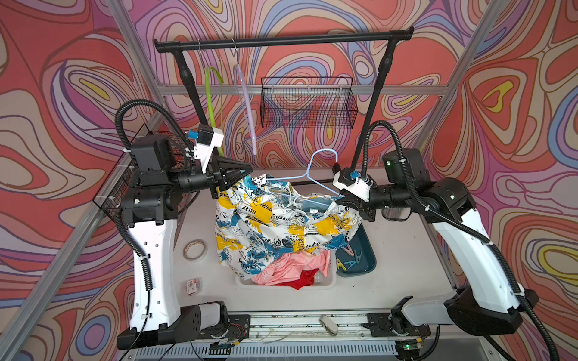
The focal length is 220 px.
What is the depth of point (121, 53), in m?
0.738
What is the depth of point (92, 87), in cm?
62.5
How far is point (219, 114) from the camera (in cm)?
101.7
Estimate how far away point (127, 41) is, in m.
0.755
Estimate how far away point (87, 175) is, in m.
0.597
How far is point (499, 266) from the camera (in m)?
0.383
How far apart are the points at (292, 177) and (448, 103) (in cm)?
85.1
